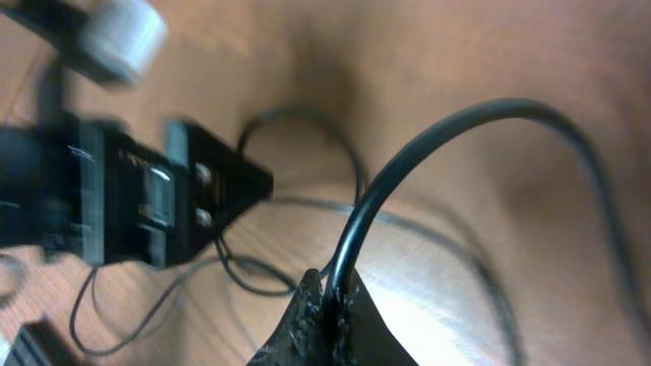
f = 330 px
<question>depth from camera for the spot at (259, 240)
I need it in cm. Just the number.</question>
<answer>29.3</answer>
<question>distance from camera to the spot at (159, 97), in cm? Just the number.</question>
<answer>40.7</answer>
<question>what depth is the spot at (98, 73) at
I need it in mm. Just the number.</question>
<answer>163</answer>
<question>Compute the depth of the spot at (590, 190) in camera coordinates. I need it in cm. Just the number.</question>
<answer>19.8</answer>
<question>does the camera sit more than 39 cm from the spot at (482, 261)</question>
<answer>No</answer>
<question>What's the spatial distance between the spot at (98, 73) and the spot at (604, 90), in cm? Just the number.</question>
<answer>29.3</answer>
